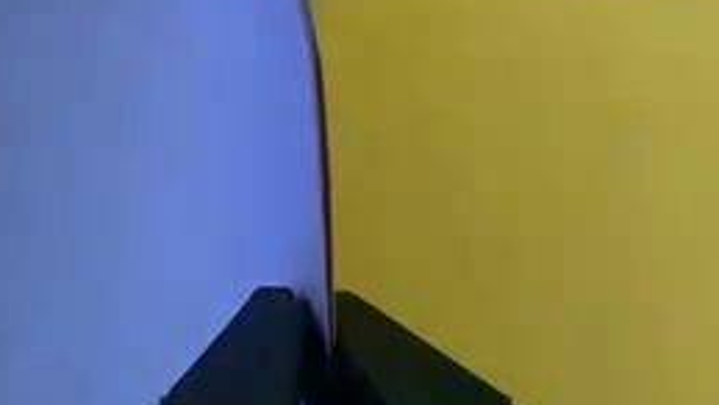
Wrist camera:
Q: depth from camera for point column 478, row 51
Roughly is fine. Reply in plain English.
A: Point column 478, row 51 is at a depth of 16 cm.
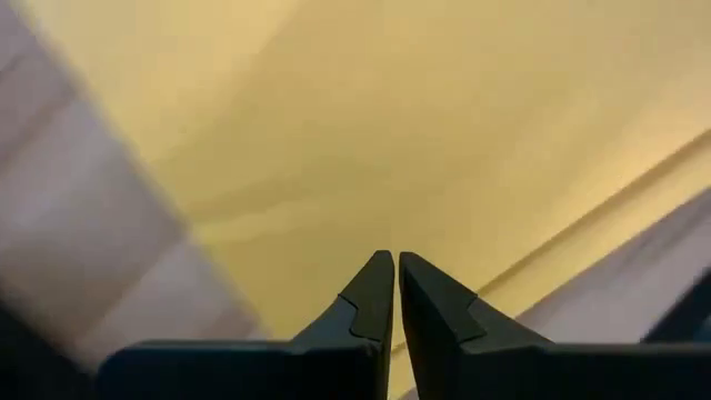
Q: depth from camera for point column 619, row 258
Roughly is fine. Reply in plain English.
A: Point column 619, row 258 is at a depth of 18 cm.
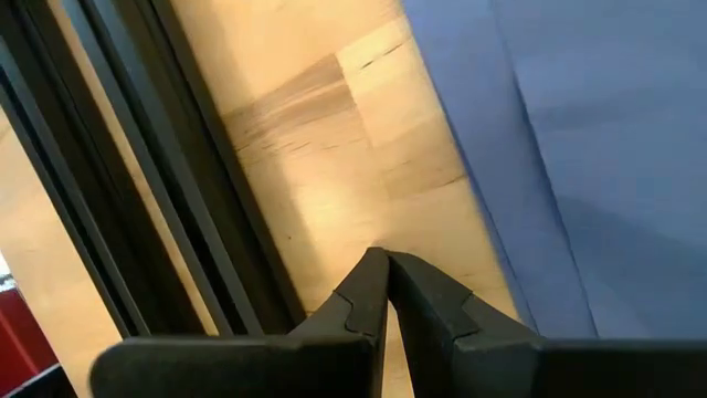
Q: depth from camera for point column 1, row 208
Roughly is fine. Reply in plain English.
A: Point column 1, row 208 is at a depth of 19 cm.
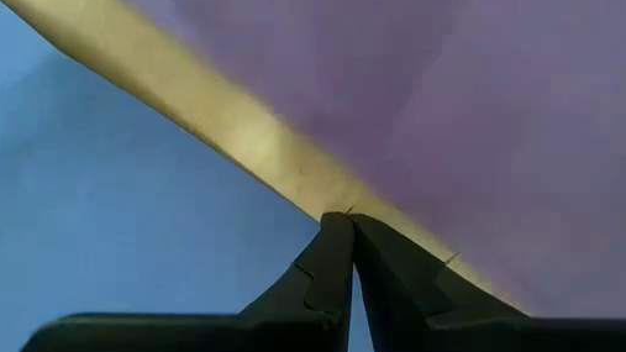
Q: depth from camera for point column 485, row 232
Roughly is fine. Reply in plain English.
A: Point column 485, row 232 is at a depth of 10 cm.
